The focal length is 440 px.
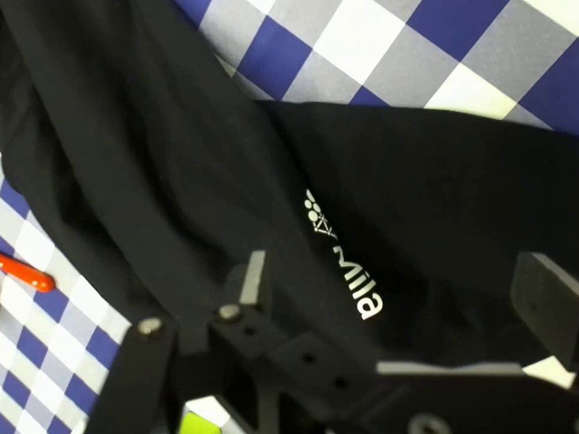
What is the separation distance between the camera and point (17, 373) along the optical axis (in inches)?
22.23

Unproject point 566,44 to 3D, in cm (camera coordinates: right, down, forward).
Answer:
(14.8, -9.2, 23.1)

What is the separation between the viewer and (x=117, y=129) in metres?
0.304

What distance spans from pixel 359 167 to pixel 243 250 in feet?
0.302

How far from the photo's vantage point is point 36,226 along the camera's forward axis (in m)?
0.464

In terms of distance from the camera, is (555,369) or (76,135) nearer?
(555,369)

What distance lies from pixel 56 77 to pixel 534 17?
300 millimetres

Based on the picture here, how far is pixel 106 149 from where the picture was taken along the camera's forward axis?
1.000 ft

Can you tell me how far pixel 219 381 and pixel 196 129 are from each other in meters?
0.209

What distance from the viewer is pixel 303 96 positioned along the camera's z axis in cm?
30.1

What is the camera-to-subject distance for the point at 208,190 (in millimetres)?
292

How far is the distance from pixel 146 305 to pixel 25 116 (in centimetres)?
16.5

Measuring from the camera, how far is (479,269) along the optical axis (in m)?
0.260

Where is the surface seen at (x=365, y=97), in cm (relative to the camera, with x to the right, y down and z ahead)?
(4.9, -7.7, 28.3)

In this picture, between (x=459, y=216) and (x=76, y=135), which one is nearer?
(x=459, y=216)

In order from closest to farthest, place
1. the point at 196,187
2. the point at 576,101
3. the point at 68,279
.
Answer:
the point at 576,101, the point at 196,187, the point at 68,279

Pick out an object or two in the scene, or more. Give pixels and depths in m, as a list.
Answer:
- red-handled utensil (20, 272): 0.485 m

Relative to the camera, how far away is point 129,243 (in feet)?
1.065
